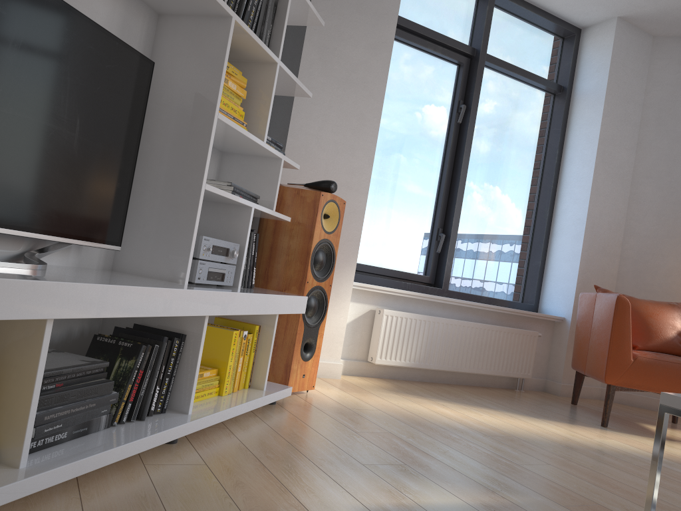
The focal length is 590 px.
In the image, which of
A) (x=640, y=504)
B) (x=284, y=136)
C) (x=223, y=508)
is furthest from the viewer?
(x=284, y=136)

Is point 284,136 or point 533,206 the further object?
point 533,206

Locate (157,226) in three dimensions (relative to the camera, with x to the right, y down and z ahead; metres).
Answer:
(-0.63, -0.10, 2.04)

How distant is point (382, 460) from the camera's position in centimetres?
208

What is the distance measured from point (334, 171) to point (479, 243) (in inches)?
65.6

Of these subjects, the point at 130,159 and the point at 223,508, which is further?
the point at 130,159

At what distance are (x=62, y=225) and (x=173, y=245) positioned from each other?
0.42 meters

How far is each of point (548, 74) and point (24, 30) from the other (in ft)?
14.5

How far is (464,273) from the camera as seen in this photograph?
463 centimetres

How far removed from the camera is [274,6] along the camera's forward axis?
7.90ft

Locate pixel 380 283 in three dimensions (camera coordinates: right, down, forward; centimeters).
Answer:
(28, 20, 413)

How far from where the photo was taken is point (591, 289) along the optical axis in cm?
463

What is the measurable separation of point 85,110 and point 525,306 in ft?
12.8

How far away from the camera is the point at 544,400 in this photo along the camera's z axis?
414 cm

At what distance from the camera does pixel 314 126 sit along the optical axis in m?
3.47

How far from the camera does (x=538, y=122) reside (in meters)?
4.92

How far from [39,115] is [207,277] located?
2.64ft

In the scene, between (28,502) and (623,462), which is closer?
(28,502)

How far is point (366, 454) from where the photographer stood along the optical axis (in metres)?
2.11

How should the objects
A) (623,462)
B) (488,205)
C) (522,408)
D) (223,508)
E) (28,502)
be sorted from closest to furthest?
1. (28,502)
2. (223,508)
3. (623,462)
4. (522,408)
5. (488,205)

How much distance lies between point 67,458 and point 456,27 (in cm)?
410

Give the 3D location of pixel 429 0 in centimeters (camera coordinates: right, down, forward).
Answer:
(66, -188, 437)

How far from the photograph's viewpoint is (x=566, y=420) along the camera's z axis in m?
3.49
